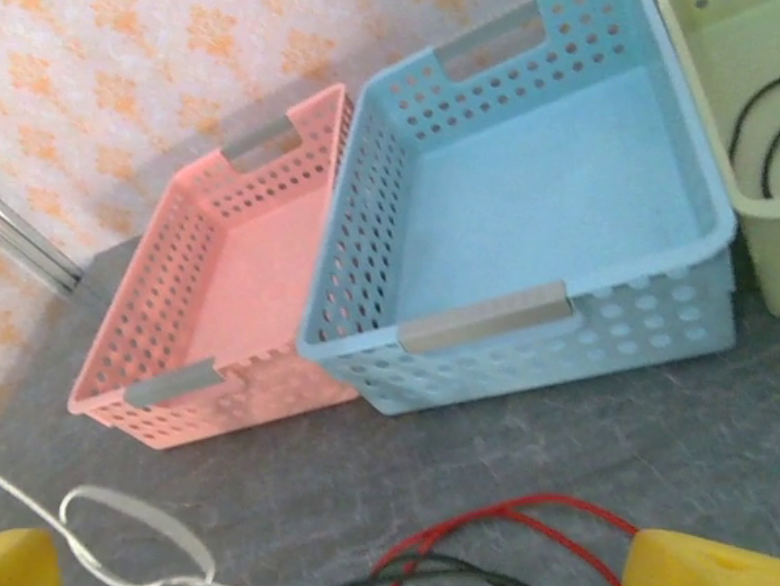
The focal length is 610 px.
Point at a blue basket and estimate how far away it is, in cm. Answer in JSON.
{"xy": [530, 224], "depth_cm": 41.0}
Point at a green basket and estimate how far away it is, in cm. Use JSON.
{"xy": [749, 21], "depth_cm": 41.2}
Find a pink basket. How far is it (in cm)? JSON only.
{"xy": [227, 290], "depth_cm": 57.7}
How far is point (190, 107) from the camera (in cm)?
64.7
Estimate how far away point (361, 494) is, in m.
0.356
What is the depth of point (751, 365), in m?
0.279
